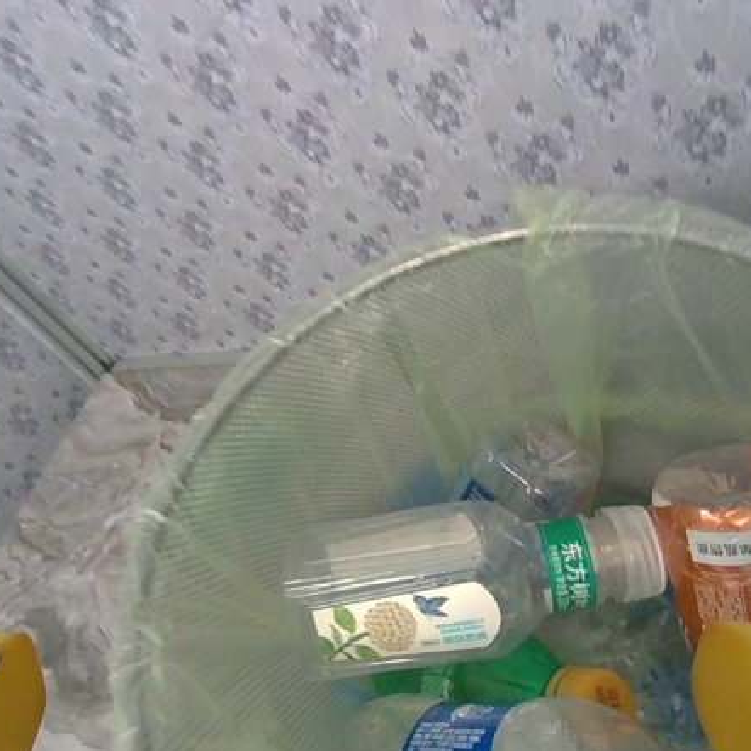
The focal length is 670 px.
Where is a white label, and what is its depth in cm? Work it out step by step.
Position in the image: (447, 619)
Endpoints: (318, 632), (497, 613)
Apparent size = √((497 - 318)² + (632 - 613)²) = 180 px
Physical size ≈ 7.6 cm
Depth = focal length × physical size / apparent size = 670 × 7.6 / 180 = 28.3 cm
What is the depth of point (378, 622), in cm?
27.8
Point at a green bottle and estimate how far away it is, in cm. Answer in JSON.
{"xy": [530, 671], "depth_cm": 28.4}
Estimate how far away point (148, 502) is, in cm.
26.4
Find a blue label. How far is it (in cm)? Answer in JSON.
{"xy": [447, 748], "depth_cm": 22.7}
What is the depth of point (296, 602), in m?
0.284
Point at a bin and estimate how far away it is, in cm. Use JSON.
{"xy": [666, 330], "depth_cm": 26.1}
